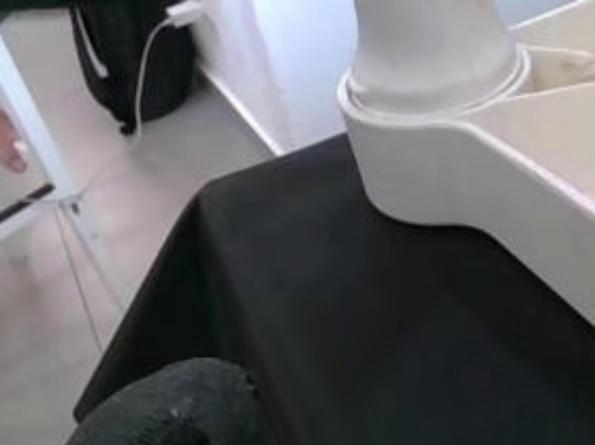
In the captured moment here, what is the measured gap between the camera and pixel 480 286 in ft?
0.854

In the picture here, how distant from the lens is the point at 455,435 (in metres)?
0.219

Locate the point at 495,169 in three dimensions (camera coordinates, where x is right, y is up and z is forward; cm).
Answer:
(5.6, 1.5, 23.9)

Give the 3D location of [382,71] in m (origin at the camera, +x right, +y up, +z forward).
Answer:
(0.027, 0.046, 0.267)

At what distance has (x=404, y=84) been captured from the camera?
0.262 meters

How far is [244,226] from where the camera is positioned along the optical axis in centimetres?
32.8

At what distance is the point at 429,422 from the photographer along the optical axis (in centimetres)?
22.6

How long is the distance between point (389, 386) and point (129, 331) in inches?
6.84

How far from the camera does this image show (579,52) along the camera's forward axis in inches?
10.30

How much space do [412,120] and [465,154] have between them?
2.1cm

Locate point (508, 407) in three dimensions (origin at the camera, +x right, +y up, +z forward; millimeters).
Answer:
(56, -49, 221)

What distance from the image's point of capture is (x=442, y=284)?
0.876 ft

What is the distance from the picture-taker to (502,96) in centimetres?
25.5

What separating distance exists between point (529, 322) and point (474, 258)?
36 millimetres

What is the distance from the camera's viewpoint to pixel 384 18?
0.851ft
